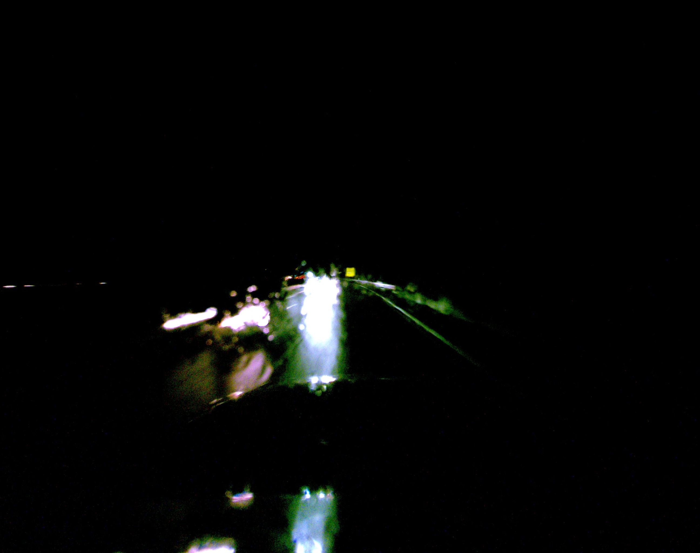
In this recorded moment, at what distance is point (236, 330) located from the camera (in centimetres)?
692

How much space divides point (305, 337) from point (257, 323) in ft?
4.34

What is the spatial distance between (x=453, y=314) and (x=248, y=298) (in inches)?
240

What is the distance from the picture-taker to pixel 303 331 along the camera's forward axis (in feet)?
24.0

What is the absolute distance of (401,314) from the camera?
1054cm

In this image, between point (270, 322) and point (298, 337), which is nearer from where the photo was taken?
point (298, 337)

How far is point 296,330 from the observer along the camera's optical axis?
25.1ft

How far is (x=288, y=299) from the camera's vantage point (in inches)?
367

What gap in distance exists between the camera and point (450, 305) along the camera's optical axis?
8.31 meters

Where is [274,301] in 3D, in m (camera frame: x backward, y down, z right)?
(-8.09, 0.80, -2.48)

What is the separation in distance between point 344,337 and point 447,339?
249 centimetres

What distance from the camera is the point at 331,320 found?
9.50 m

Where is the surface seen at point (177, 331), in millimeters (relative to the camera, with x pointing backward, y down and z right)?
(-8439, 1817, -5714)

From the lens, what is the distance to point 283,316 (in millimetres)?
8838

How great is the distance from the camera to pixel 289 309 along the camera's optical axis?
960 cm

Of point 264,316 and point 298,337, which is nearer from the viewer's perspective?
point 298,337

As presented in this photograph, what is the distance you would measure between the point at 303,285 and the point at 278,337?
71558mm

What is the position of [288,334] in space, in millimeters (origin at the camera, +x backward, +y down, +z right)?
(-7096, 1591, -1797)

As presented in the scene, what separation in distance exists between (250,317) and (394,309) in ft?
23.0

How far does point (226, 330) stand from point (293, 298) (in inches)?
138
